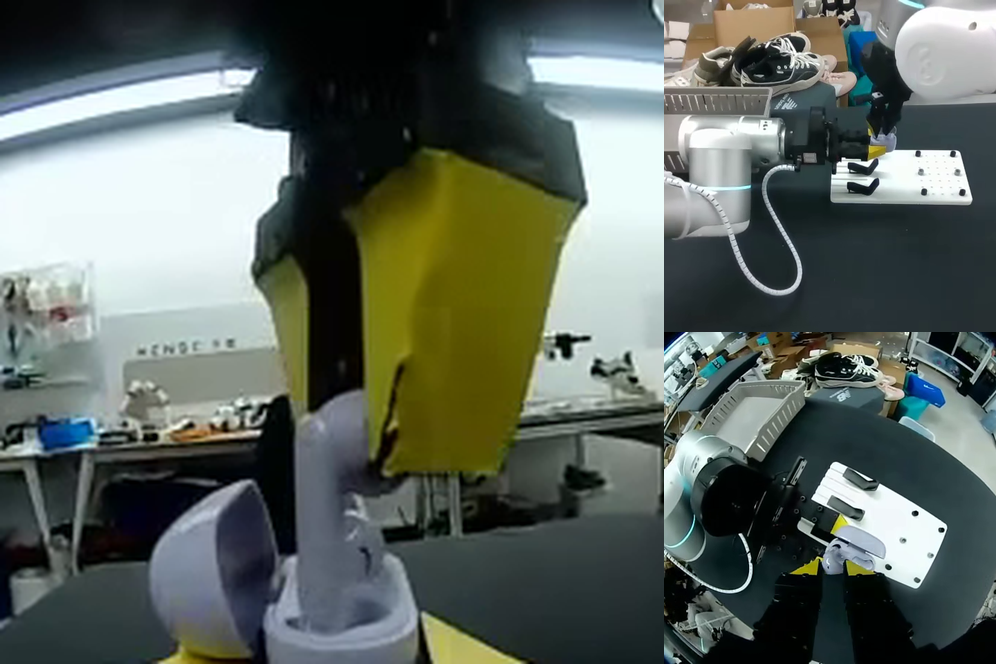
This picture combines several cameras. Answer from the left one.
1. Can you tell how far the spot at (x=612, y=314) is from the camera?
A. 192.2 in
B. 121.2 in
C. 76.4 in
B.
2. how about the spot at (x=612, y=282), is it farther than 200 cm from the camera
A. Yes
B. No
A.
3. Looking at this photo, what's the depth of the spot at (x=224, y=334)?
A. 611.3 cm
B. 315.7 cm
B.
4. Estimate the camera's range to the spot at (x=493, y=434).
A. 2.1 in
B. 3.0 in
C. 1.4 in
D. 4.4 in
B.
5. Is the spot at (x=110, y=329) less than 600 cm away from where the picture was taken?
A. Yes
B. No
A.
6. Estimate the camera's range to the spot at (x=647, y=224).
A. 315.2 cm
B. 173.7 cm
A.
